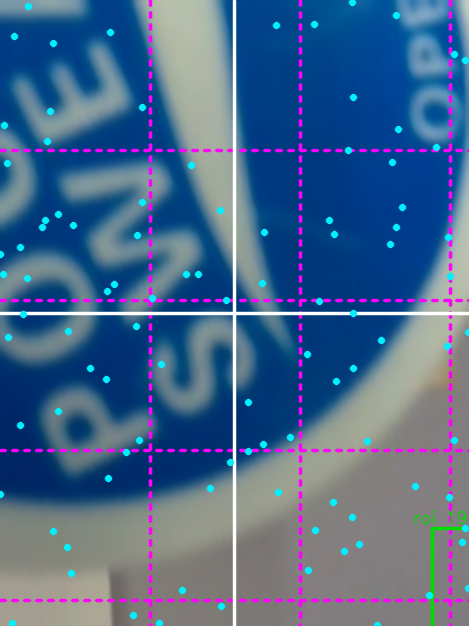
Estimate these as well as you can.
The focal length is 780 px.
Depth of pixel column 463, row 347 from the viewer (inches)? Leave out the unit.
18.7
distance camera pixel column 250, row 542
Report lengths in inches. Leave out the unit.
24.4
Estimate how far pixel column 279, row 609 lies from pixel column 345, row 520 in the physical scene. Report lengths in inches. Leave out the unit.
4.0
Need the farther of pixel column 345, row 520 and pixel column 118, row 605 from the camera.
pixel column 118, row 605
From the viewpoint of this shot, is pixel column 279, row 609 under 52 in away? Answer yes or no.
yes
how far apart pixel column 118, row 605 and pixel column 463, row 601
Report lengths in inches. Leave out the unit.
14.9
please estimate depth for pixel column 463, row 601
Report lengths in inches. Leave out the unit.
19.1
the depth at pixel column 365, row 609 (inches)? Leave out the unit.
21.3
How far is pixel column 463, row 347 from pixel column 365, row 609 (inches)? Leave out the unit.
7.6
